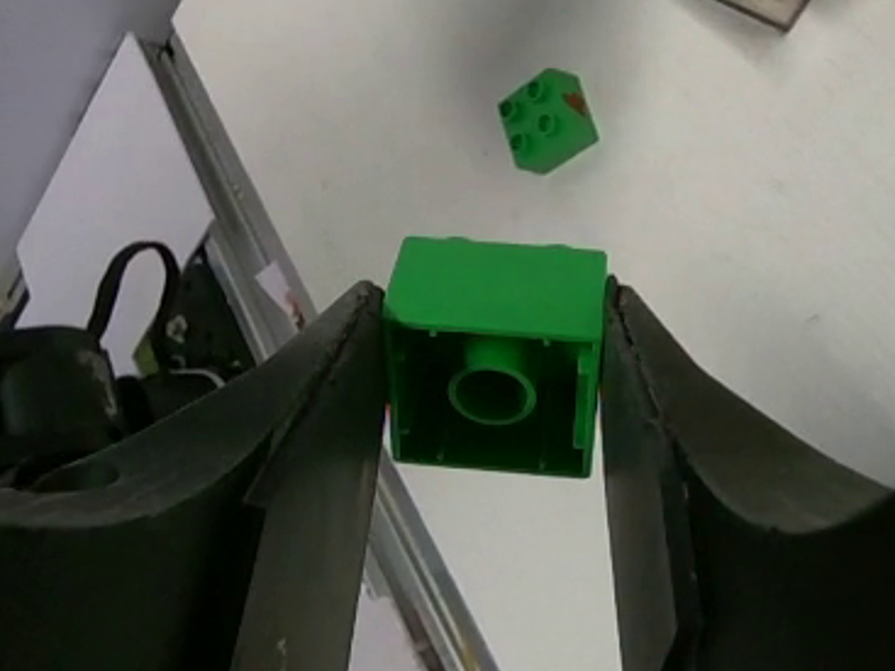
Prompt: Determine whether the small green lego at (x=491, y=320) or the small green brick at (x=549, y=125) is closer to the camera. Use a full sentence.
Response: Checking the small green lego at (x=491, y=320) against the small green brick at (x=549, y=125), the one with less depth is the small green lego.

Prompt: Could a parallel gripper set to 80 mm close around the small green brick at (x=549, y=125)? Answer yes or no.
Response: Yes.

Prompt: Could you work out the distance between the small green lego at (x=491, y=320) and the small green brick at (x=549, y=125) in mm? Use a full sentence.
Response: distance from the small green lego at (x=491, y=320) to the small green brick at (x=549, y=125) is roughly 260 mm

